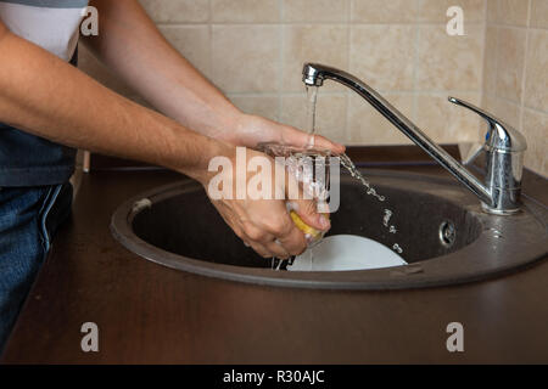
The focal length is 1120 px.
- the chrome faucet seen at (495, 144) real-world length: 245 mm.
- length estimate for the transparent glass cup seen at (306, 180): 96 mm.
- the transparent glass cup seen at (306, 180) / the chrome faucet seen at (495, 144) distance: 197 mm.
